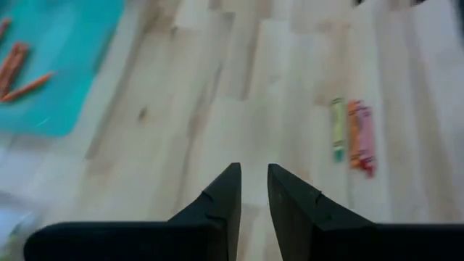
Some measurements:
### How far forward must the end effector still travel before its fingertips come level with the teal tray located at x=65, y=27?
28.2 centimeters

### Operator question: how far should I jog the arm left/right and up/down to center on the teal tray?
left by 26.3 centimeters and up by 8.4 centimeters

